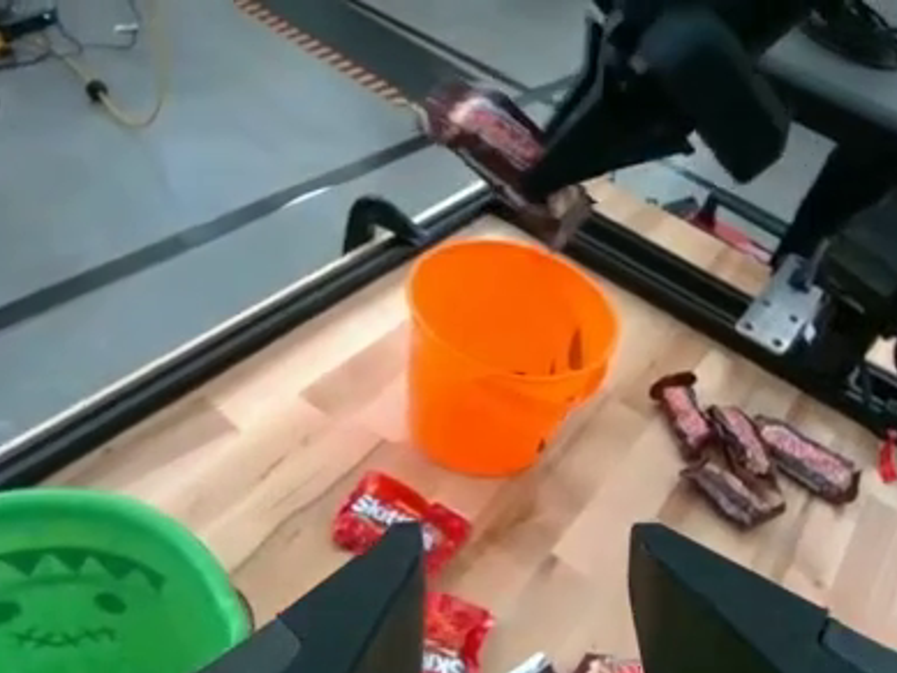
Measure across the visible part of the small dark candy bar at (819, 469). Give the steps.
True span ≈ 8.3 cm
Endpoints: (762, 436), (855, 491)
Span in the image = √((855 - 762)² + (491 - 436)²) = 108 px
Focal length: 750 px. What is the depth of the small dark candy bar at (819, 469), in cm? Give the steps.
Distance = focal length · true span / span in the image = 750 · 8.3 / 108 = 57.6 cm
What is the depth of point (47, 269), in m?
1.858
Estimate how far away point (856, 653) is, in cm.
6.7
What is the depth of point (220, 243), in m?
2.060
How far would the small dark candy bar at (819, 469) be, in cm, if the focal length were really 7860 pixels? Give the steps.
Distance = focal length · true span / span in the image = 7860 · 8.3 / 108 = 604.1 cm
